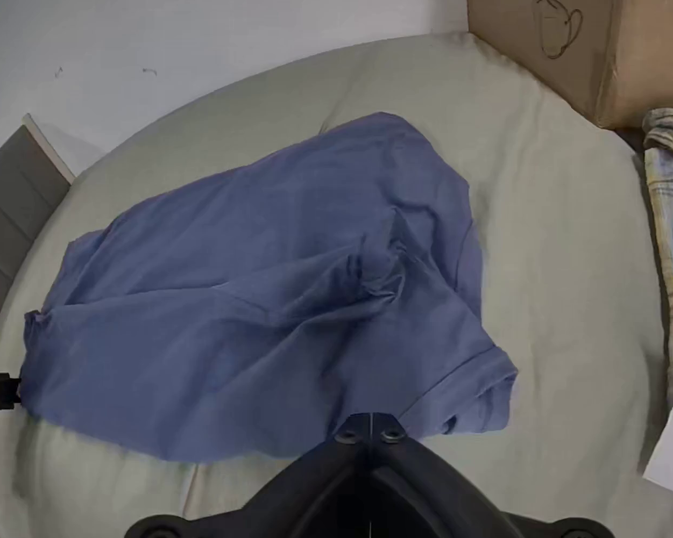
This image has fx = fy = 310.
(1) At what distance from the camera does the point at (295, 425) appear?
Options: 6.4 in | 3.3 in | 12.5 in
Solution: 6.4 in
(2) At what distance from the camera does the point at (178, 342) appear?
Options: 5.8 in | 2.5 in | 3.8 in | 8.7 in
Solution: 8.7 in
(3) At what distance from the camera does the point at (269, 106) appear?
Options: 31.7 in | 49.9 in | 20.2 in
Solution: 20.2 in
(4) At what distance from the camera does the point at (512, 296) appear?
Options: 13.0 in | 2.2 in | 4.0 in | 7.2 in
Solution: 7.2 in
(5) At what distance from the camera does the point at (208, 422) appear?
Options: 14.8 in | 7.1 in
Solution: 7.1 in
